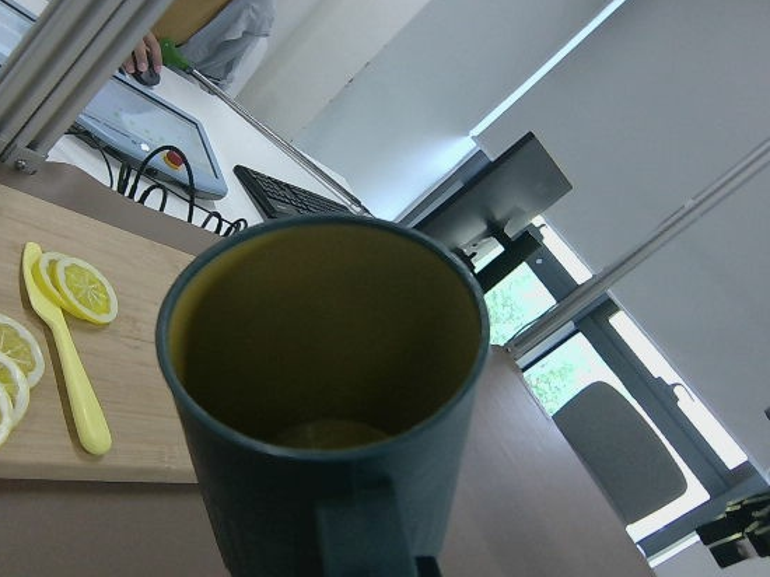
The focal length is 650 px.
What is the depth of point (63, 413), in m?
0.397
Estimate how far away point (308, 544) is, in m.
0.142
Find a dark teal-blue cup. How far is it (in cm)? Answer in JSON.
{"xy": [324, 339], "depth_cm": 20.9}
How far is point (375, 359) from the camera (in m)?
0.207
